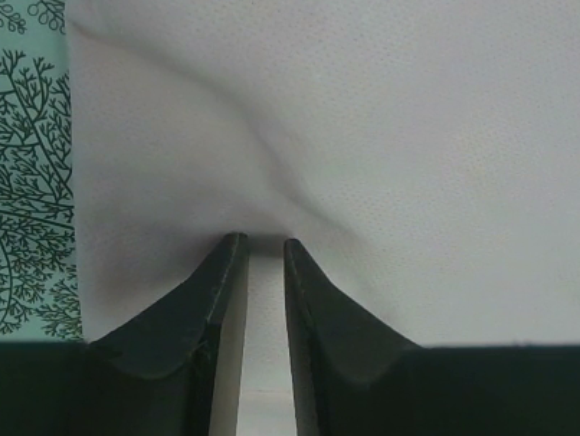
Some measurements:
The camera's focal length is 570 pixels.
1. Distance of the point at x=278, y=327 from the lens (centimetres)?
About 17.2 cm.
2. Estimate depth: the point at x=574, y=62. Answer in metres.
0.143 m.
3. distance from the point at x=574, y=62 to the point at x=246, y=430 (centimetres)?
I get 15.0 cm.
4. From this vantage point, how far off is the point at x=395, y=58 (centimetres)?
13.0 cm.
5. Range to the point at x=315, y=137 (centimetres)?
It's about 13.5 cm away.
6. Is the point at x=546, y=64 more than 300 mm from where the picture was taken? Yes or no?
no
